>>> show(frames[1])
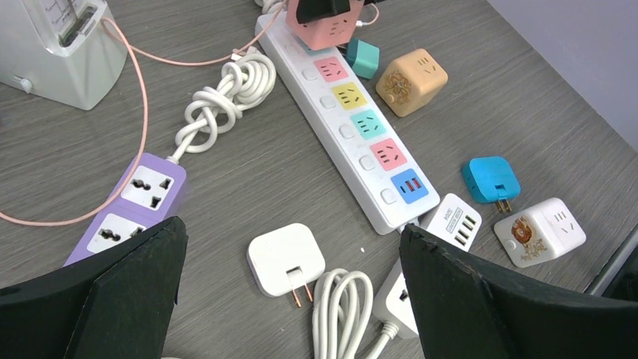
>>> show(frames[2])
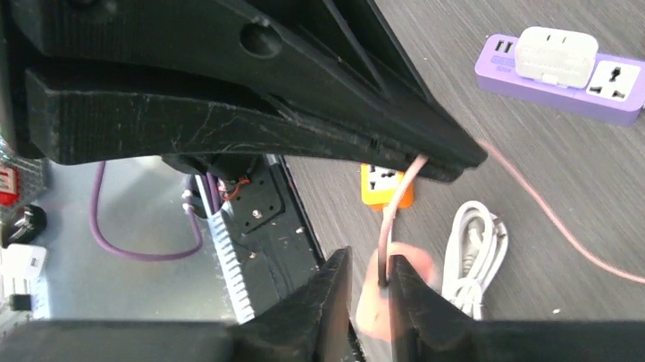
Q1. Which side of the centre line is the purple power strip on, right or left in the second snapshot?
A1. right

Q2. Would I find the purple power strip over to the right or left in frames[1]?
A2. left

